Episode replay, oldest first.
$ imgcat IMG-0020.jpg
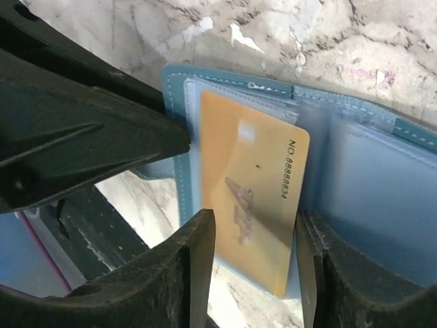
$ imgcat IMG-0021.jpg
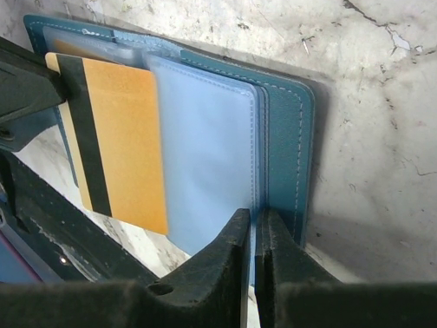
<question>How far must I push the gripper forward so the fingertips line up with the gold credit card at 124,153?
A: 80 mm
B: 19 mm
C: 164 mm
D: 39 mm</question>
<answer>D</answer>
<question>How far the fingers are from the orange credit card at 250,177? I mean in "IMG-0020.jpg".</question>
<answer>16 mm.</answer>
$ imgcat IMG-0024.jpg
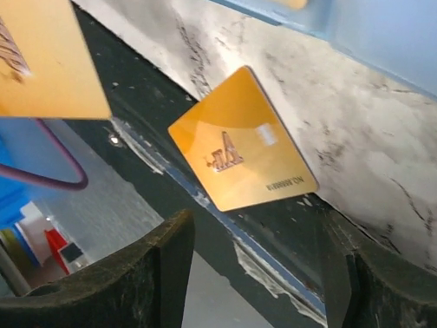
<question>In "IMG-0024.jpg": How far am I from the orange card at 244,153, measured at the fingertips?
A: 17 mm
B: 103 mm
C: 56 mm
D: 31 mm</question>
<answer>D</answer>
